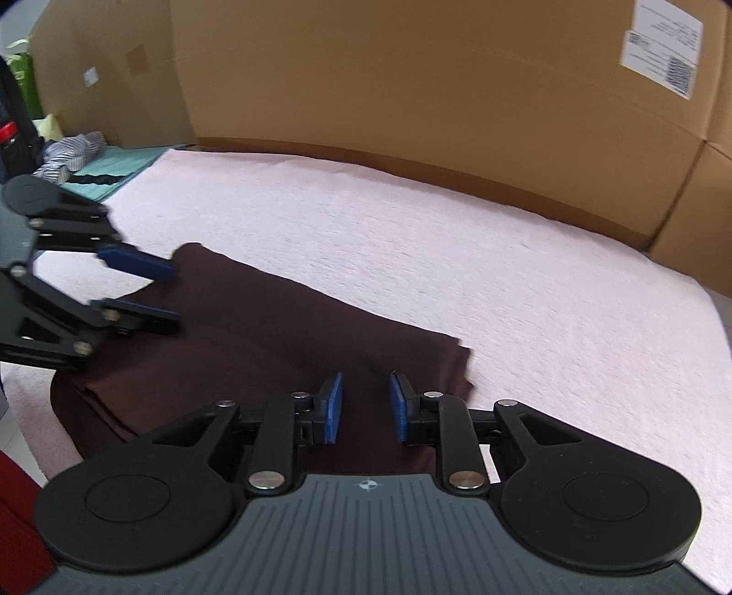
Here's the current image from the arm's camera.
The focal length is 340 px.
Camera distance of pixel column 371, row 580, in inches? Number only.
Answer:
1.4
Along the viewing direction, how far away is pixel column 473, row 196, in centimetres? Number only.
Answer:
31.7
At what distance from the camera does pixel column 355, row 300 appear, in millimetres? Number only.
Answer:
219
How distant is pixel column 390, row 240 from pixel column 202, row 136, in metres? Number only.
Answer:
0.345
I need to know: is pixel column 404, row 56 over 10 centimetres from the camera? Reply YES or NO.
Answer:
YES
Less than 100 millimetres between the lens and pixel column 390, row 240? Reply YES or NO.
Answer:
NO
